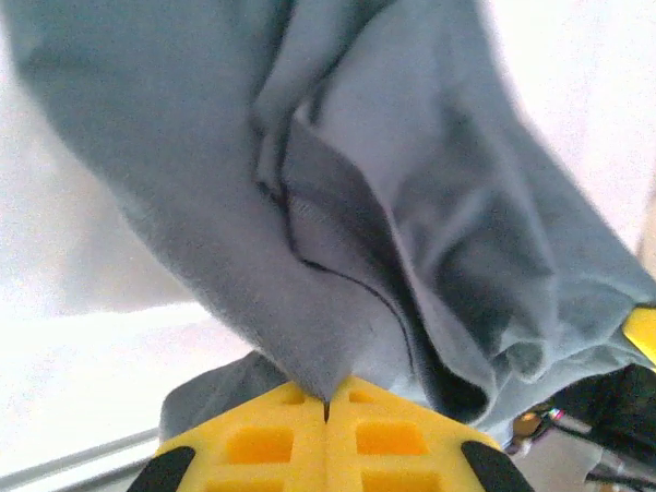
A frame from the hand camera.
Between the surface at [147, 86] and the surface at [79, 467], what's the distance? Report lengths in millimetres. approx 161 millimetres
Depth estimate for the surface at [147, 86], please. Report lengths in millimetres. The depth is 159 millimetres.
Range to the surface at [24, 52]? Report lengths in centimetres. Around 14.2 centimetres.
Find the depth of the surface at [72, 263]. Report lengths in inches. It's roughly 6.6 inches from the lens.
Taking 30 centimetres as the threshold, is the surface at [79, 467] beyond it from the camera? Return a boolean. false
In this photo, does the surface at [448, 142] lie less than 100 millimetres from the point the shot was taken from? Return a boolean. false
